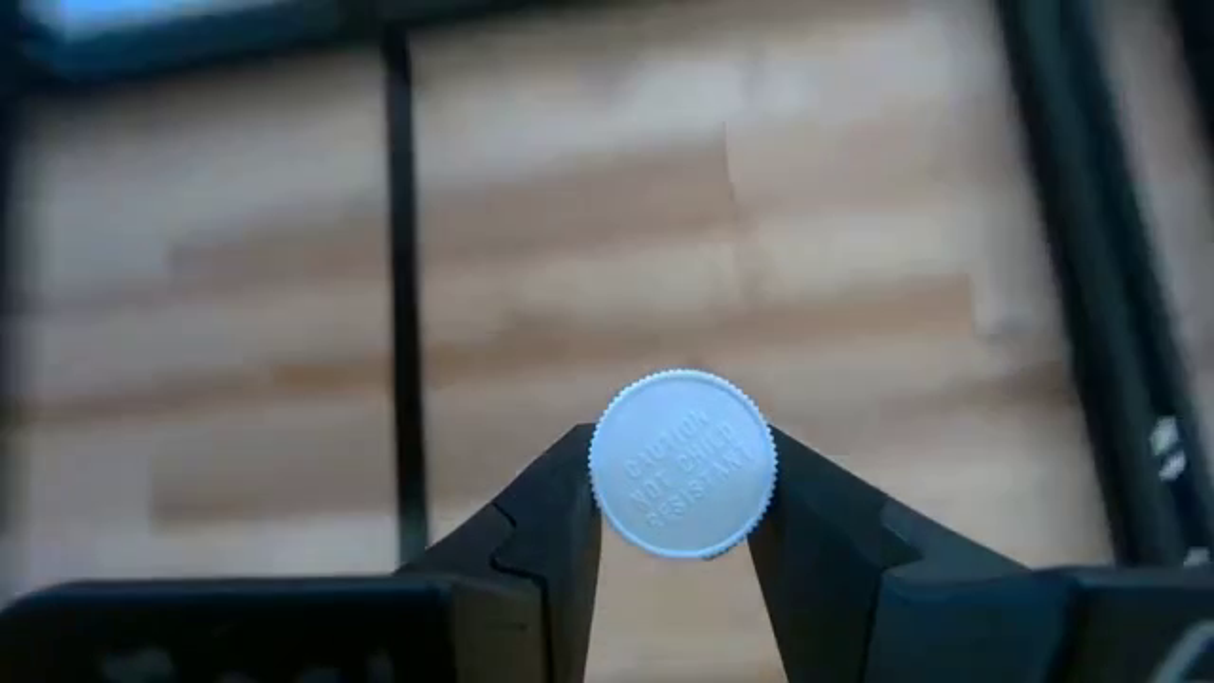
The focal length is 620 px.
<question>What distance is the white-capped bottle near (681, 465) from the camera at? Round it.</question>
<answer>Depth: 8 centimeters.</answer>
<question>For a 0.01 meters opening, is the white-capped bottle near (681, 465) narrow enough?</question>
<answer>no</answer>
